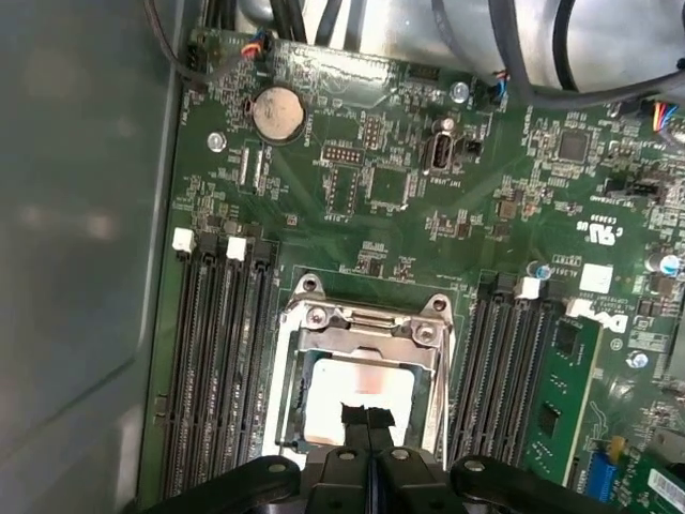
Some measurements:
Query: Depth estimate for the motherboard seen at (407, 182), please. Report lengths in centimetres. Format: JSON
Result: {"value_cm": 17.8}
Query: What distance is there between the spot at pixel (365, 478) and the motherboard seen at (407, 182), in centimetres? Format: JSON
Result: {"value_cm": 11.8}
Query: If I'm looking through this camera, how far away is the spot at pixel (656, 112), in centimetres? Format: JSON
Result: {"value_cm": 15.9}
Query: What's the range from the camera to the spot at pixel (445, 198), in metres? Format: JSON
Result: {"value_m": 0.179}
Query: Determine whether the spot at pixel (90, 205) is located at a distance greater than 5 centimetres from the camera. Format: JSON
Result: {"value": true}
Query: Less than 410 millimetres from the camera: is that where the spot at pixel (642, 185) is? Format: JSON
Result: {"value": true}
